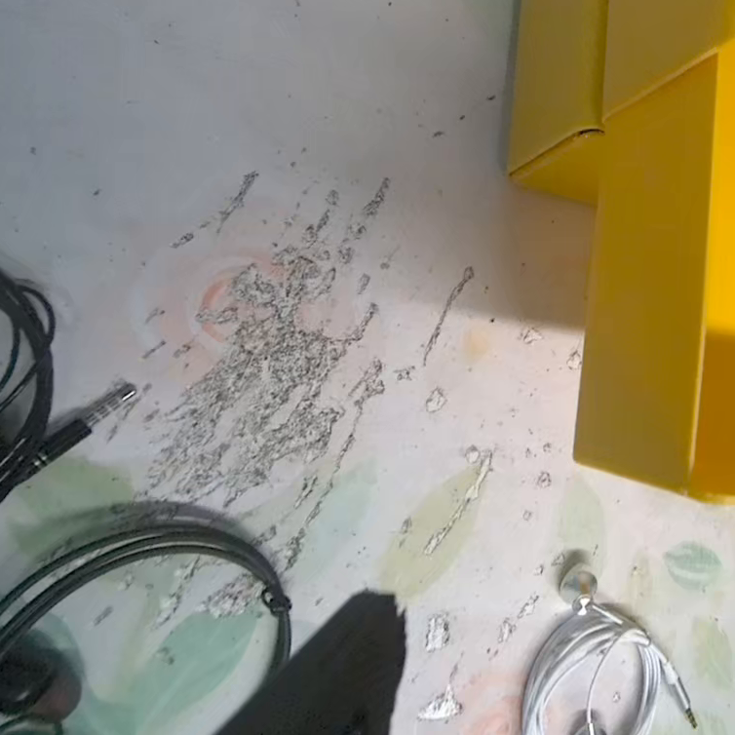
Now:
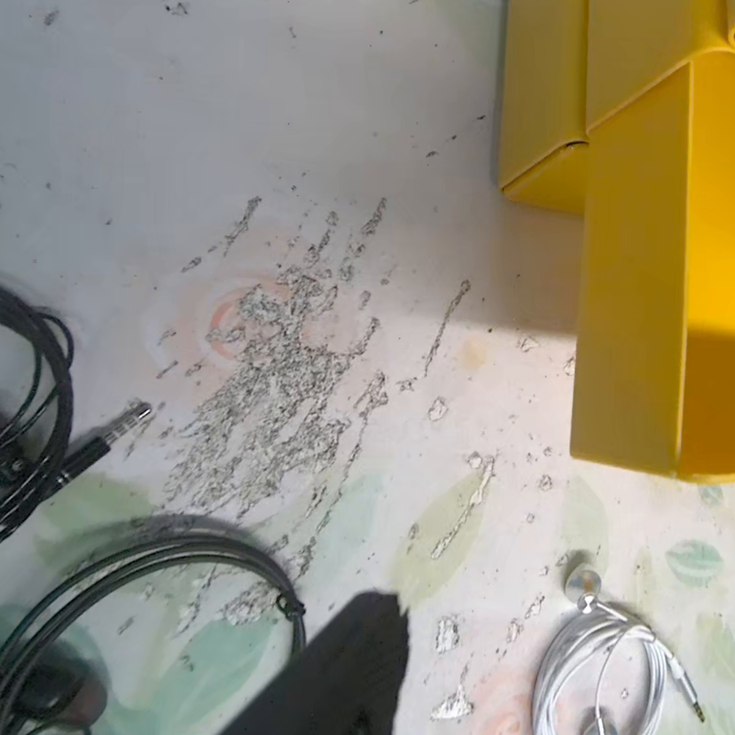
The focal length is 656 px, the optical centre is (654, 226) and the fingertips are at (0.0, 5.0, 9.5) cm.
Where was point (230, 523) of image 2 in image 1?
[215, 512]
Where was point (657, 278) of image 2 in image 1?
[673, 277]
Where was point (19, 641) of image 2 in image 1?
out of view
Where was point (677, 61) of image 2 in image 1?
[705, 51]
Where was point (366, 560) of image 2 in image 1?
[356, 555]
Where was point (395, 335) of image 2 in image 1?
[394, 322]
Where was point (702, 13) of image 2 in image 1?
[734, 0]
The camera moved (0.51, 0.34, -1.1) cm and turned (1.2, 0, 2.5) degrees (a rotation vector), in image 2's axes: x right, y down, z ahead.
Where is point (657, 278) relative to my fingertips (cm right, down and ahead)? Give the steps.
Same point in image 1: (673, 277)
Lens distortion: small
Without the rotation = (673, 277) rotated by (-1.2, 0, -2.5) degrees = (676, 290)
Disparity in x = 676 − 657 = 19 px
Pixels from centre = 676 − 654 = 22 px
Depth = (focal length × move right − pixels from centre × move ahead) ÷ disparity = (656 × 0.51 − 22 × (-1.1)) ÷ 19 = (334.56 − (-24.2)) ÷ 19 = 358.76 ÷ 19 = 18.9 cm
Right of the camera = (x − centre x) × depth ÷ focal length = (657 − 654) × 18.9 ÷ 656 = 0.1 cm
Down from the camera = (y − centre y) × depth ÷ focal length = (278 − 226) × 18.9 ÷ 656 = 1.5 cm
From the fingertips = (right, down, depth) − fingertips = (0.1, 1.5, 18.9) − (0.0, 5.0, 9.5) = (0.1, -3.5, 9.4) cm
Would the fingertips close on that exact spot? no
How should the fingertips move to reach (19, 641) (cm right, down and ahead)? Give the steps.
Same point in image 1: out of view, so can't triangulate
Estimated depth ≈ 17.7 cm
Right of the camera ≈ -17.2 cm
Down from the camera ≈ 10.5 cm
From the fingertips = (right, down, depth) − fingertips = (-17.2, 10.5, 17.7) − (0.0, 5.0, 9.5) = (-17.2, 5.5, 8.2) cm
Would the fingertips close on that exact spot? no
